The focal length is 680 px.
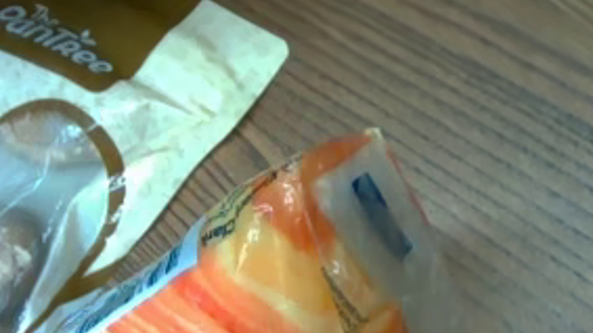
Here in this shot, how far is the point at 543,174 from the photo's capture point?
25.3 cm

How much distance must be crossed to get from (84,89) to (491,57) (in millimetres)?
156

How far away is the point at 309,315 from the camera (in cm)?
9.5

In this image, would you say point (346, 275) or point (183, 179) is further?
point (183, 179)

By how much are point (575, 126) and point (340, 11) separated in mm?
108

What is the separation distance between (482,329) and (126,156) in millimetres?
149

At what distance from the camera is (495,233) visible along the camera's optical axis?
253 millimetres

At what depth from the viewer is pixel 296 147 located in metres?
0.279

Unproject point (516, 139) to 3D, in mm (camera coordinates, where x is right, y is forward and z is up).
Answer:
(87, 259, 11)

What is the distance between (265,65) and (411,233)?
0.623 ft

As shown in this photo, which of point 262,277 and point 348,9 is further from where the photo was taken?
point 348,9

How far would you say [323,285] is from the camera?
0.303 ft

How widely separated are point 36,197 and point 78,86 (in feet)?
0.150

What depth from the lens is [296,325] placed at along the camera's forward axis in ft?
0.319

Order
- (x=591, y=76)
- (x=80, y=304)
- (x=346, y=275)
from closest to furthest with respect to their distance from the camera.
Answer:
(x=346, y=275)
(x=591, y=76)
(x=80, y=304)

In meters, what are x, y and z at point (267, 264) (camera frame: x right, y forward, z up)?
(-0.004, 0.094, -0.013)

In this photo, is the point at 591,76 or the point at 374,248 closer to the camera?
the point at 374,248

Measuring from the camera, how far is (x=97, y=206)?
0.904 ft

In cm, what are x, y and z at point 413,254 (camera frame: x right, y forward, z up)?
(1.8, 10.4, -1.4)

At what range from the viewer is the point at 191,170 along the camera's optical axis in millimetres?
282

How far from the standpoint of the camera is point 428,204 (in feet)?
0.859

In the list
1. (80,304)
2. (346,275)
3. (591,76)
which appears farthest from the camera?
(80,304)

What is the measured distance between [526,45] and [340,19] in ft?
0.256
